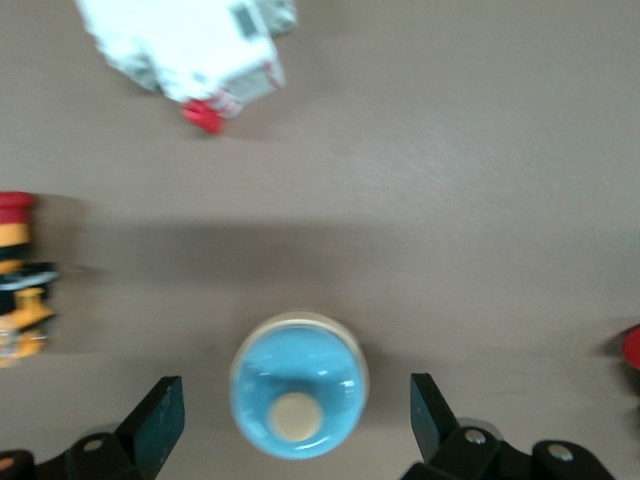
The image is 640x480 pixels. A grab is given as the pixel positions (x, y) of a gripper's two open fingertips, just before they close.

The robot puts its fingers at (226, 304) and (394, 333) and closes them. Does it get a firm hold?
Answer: No

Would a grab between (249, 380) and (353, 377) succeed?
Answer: No

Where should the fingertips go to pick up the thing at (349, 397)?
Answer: [[217, 363], [383, 391]]

